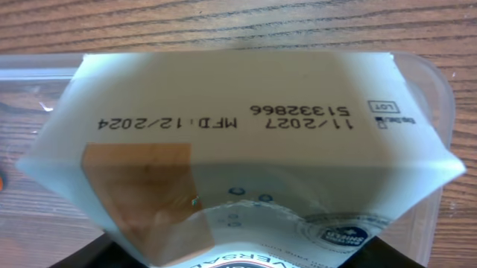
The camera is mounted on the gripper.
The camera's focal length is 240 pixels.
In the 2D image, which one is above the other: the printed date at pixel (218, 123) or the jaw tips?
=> the printed date at pixel (218, 123)
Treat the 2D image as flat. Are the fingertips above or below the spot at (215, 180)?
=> below
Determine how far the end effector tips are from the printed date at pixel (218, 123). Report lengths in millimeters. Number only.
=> 58
